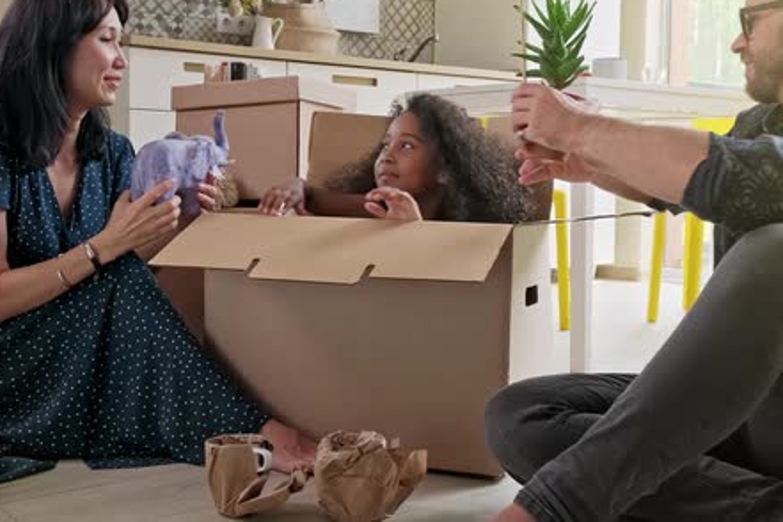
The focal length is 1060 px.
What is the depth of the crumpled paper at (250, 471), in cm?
160.0
